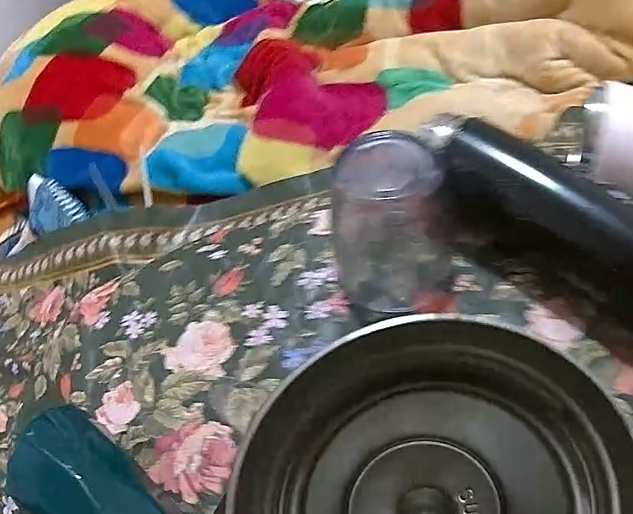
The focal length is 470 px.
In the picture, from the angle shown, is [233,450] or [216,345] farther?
[216,345]

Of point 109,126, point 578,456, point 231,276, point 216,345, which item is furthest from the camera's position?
point 109,126

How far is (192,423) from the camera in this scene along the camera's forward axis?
0.863 feet

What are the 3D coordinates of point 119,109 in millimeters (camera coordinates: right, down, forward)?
(-275, -200, 579)

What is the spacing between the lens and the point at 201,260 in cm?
33.3

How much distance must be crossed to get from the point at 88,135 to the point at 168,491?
0.473 meters

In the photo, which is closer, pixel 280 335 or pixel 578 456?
pixel 578 456

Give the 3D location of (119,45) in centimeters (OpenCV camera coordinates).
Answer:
(-33.5, -34.2, 66.4)

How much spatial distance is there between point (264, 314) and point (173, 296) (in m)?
0.076

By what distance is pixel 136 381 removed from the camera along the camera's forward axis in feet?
0.951

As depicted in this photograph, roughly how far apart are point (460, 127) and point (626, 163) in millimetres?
103

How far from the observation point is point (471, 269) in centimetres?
27.8

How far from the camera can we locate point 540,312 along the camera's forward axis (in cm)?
25.1

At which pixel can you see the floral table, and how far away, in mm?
(122, 313), 325 mm

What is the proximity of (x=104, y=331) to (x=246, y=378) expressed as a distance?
0.128m

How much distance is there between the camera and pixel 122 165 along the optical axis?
0.539 meters

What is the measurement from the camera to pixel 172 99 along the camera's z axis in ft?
2.151

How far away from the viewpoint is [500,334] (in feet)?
0.241
